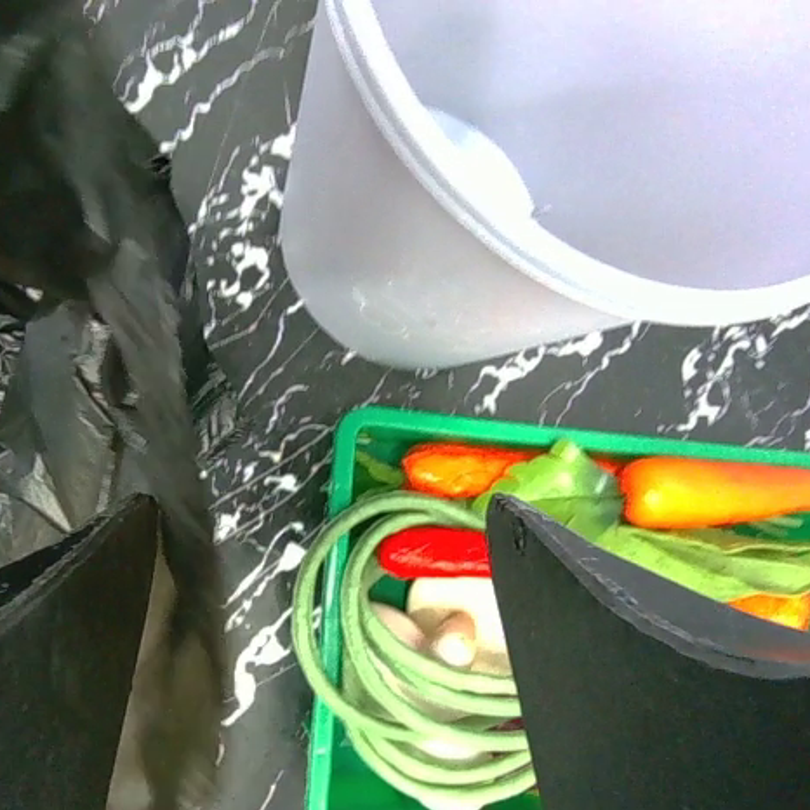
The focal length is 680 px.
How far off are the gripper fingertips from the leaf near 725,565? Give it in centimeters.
38.7 centimetres
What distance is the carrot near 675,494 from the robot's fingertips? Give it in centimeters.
34.8 centimetres
